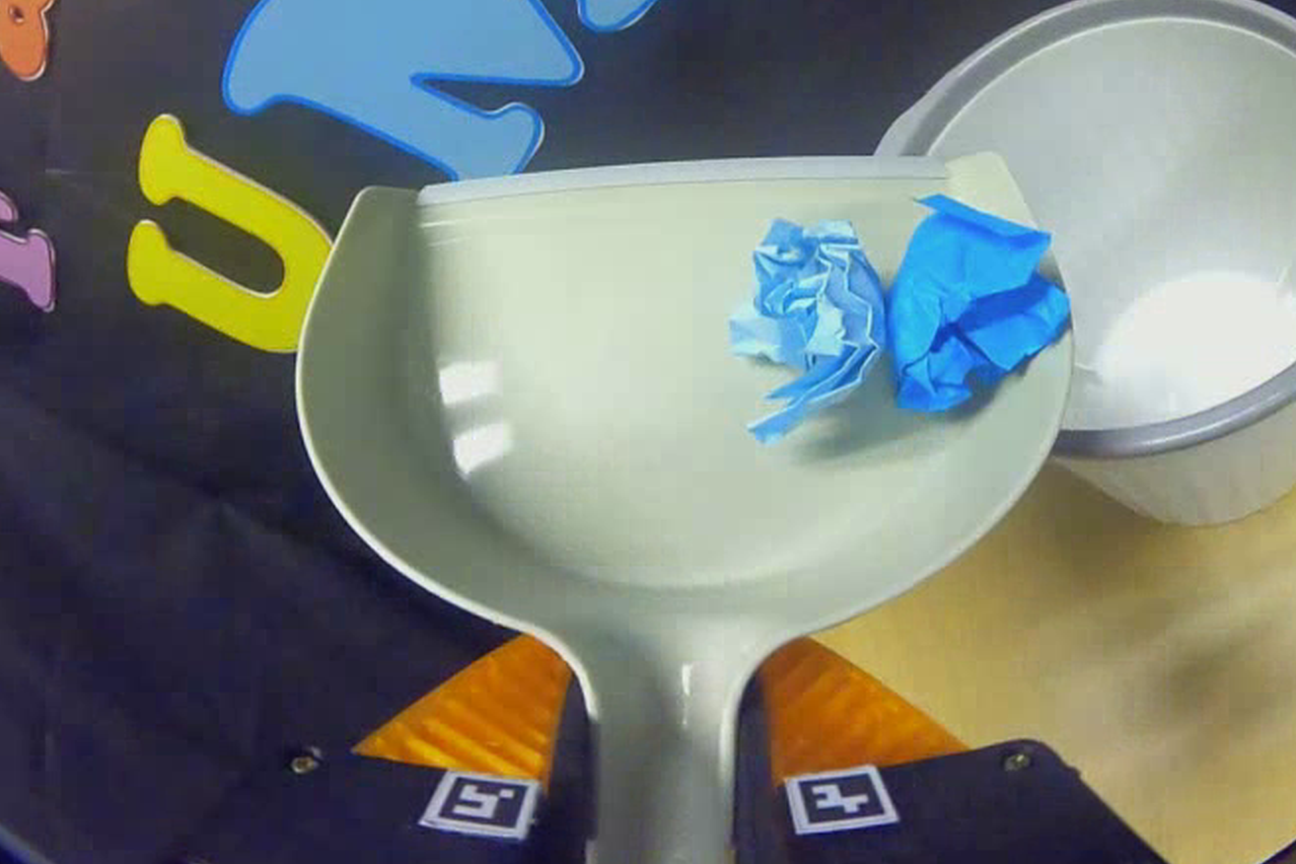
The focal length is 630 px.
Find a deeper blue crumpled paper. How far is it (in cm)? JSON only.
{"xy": [977, 300], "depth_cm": 13.9}
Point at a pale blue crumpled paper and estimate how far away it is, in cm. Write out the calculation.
Location: (809, 310)
Opposite edges: (728, 331), (886, 331)
Apparent size = 886 − 728 = 158 px
True size ≈ 4.1 cm
Distance from the camera = focal length × true size / apparent size = 630 × 4.1 / 158 = 16.3 cm
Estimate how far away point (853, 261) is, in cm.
15.9
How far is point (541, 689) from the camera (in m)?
0.101
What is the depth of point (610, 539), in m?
0.151
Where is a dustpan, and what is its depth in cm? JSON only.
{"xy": [622, 409], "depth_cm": 16.5}
